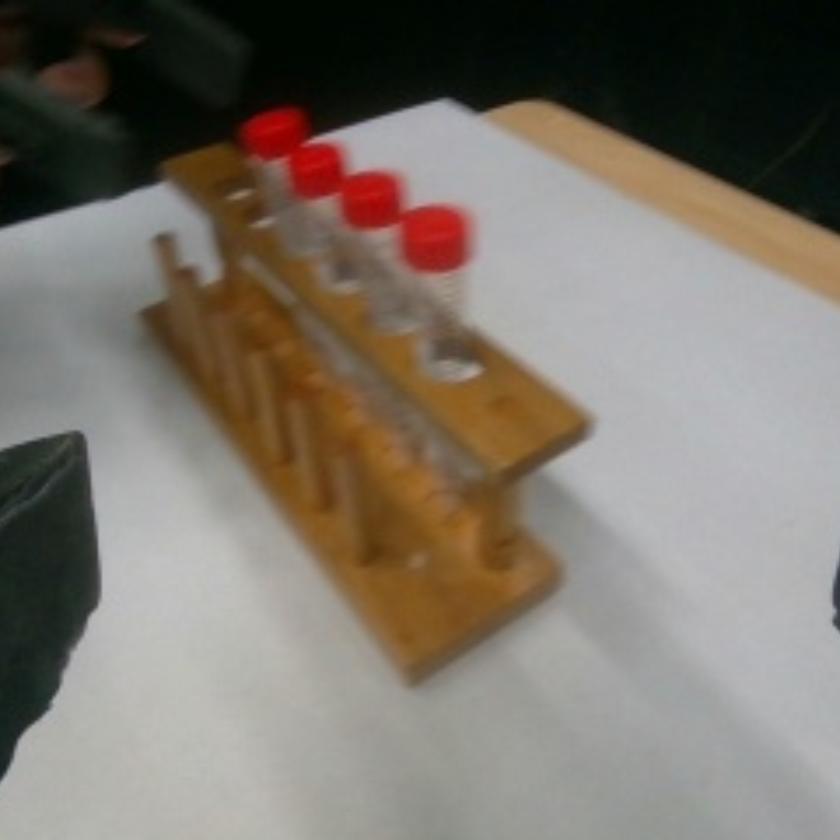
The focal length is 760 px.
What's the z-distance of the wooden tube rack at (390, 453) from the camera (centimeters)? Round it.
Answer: The wooden tube rack at (390, 453) lies at roughly 31 centimeters from the camera.
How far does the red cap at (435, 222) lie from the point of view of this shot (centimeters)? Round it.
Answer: In camera coordinates, the red cap at (435, 222) has a depth of 21 centimeters.
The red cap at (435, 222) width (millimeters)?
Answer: A gripper closing on the red cap at (435, 222) needs an opening of about 17 millimeters.
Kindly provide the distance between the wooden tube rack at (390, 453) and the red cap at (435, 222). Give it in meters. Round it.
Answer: As the crow flies, the wooden tube rack at (390, 453) to the red cap at (435, 222) is 0.12 meters.
